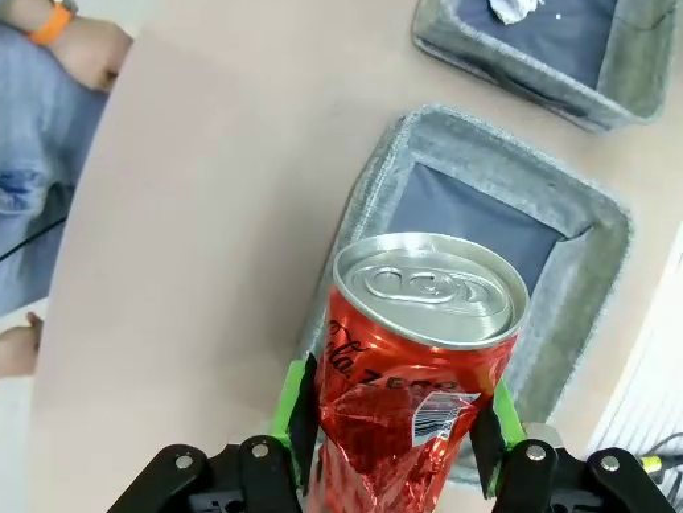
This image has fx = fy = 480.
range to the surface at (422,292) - 119 millimetres
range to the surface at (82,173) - 412 millimetres
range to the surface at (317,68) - 406 millimetres
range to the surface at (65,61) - 398 millimetres
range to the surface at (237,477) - 100 millimetres
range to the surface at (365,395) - 116 millimetres
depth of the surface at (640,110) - 347 millimetres
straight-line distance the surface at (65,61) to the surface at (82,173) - 119 millimetres
